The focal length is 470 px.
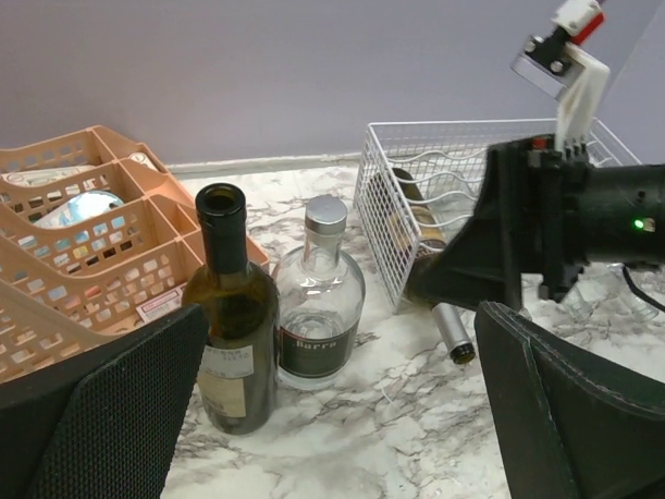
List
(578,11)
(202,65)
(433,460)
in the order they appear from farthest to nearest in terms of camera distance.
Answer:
(202,65), (433,460), (578,11)

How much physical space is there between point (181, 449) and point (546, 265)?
1.265 feet

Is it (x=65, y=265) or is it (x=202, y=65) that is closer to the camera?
(x=65, y=265)

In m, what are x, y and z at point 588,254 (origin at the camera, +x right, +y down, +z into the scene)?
(0.146, 0.003, 0.258)

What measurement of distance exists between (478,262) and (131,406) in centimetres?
22.6

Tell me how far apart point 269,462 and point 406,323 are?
0.23 m

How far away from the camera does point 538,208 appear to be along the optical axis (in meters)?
0.26

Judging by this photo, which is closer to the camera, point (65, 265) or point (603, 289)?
point (65, 265)

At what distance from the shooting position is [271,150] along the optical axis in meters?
0.78

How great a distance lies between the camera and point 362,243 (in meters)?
0.67

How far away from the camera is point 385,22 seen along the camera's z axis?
66.5 cm

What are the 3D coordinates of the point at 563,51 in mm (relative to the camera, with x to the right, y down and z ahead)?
(127, -108, 250)

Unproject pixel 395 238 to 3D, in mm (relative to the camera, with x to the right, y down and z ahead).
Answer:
(75, -13, 548)

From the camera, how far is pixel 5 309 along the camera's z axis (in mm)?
345

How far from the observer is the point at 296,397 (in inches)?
20.17

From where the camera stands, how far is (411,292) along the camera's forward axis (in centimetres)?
56.9

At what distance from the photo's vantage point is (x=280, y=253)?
2.119 feet

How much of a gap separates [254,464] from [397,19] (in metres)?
0.60

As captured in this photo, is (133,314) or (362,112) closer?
(133,314)

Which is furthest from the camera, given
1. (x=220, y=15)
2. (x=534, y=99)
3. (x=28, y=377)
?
(x=534, y=99)

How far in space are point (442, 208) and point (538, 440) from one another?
0.66m

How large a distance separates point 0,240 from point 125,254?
0.21 meters

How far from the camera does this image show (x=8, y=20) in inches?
21.79
